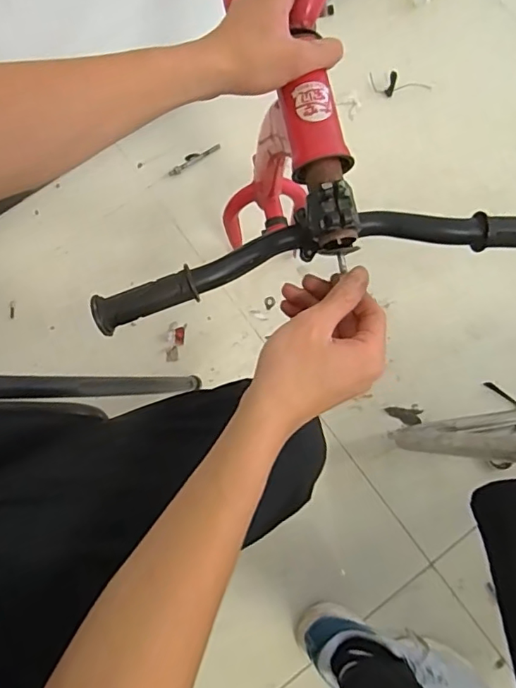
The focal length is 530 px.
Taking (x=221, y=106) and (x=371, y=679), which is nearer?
(x=371, y=679)

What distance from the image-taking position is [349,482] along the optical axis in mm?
922

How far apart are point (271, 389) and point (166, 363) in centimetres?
60.1

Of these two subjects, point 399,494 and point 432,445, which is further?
point 399,494

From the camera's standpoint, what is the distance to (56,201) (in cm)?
95.9

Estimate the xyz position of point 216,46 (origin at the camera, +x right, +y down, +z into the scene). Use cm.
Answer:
(-3.1, -21.8, 37.1)

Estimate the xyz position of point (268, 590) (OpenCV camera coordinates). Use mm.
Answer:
(14, 388, 893)

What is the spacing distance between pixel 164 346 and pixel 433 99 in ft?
2.26

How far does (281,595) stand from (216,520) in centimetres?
64.0

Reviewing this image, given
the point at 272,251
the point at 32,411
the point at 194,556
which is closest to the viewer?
the point at 194,556

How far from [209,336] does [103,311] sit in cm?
50.6

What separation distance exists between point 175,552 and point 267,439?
8.5 cm

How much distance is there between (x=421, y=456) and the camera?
91.7 cm

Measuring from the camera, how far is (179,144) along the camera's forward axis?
98.0cm

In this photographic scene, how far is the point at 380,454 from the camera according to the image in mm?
923

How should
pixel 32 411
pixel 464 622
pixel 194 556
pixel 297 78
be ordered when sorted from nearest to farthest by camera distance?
pixel 194 556 → pixel 297 78 → pixel 32 411 → pixel 464 622

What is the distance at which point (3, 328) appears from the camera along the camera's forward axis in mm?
916

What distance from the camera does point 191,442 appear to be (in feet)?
1.42

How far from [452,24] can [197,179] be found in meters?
0.59

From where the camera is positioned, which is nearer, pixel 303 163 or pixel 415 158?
pixel 303 163

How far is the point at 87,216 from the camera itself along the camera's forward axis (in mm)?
960

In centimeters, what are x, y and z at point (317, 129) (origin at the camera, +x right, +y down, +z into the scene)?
(4.5, -16.3, 39.6)

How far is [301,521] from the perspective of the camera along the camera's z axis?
3.003ft
